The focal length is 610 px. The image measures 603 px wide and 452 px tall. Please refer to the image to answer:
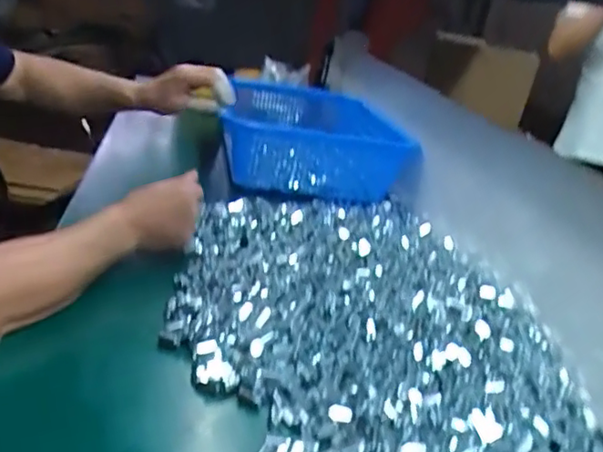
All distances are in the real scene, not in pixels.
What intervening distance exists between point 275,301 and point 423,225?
435mm

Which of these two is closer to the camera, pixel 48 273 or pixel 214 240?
pixel 48 273

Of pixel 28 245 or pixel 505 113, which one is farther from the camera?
pixel 505 113

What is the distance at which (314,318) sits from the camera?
644 millimetres

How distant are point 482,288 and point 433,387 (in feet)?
0.584

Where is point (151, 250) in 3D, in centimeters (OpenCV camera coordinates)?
(-18.0, 2.9, 72.8)

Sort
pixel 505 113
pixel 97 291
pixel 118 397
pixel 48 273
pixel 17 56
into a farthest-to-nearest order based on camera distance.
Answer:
pixel 505 113, pixel 17 56, pixel 97 291, pixel 48 273, pixel 118 397

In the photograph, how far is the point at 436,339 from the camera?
649 mm

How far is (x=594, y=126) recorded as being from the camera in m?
1.669

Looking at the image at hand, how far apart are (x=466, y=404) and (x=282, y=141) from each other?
0.659m

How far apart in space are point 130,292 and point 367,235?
32.0 centimetres

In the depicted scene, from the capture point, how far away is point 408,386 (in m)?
0.588

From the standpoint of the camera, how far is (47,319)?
616 mm

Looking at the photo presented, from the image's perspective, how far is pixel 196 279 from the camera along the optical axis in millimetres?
718

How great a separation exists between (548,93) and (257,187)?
1133 millimetres

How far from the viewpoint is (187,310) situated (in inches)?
25.76

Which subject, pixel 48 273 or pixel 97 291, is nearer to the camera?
pixel 48 273

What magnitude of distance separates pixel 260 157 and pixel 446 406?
2.109ft

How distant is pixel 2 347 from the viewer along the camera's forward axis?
1.912ft

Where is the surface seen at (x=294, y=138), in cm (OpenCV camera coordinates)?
(-1.3, -16.1, 112.7)

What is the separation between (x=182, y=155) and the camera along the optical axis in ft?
4.612

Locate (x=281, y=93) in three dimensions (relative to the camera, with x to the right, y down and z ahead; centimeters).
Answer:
(-4.9, -31.6, 144.8)

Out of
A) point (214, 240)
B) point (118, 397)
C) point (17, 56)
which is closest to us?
point (118, 397)
